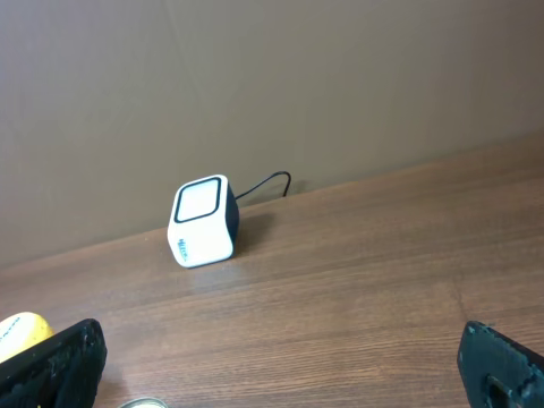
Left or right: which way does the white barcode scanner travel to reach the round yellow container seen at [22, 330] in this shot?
left
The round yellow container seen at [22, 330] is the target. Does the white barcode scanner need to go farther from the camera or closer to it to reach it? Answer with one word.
closer
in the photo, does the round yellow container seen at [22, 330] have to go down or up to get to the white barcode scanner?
up
